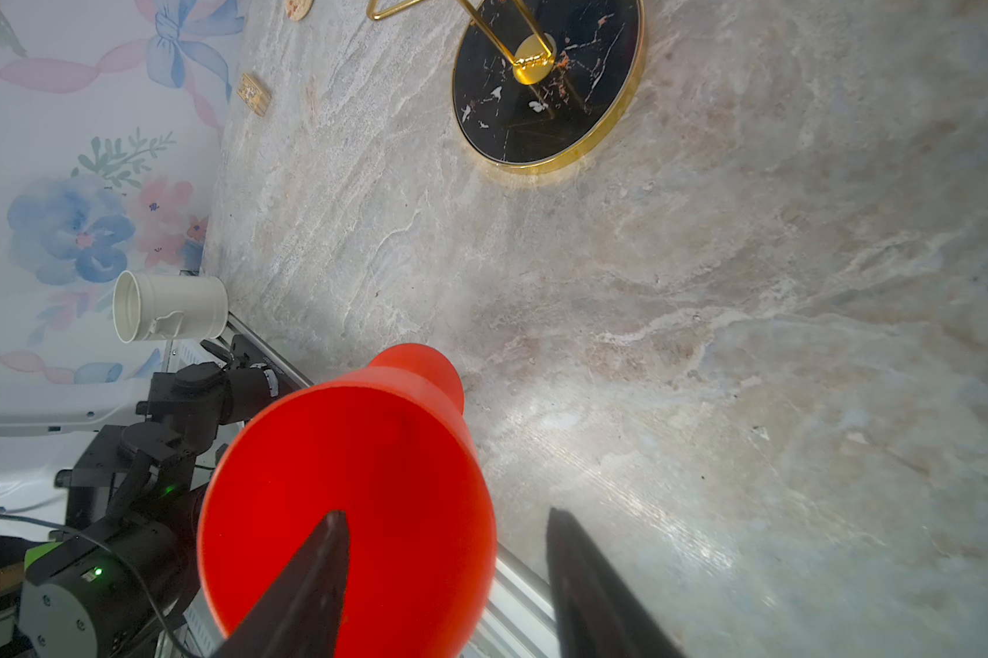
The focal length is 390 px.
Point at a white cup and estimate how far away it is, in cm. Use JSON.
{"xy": [160, 305], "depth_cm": 52.0}
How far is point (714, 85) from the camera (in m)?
0.26
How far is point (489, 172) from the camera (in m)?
0.35
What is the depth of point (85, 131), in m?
0.52
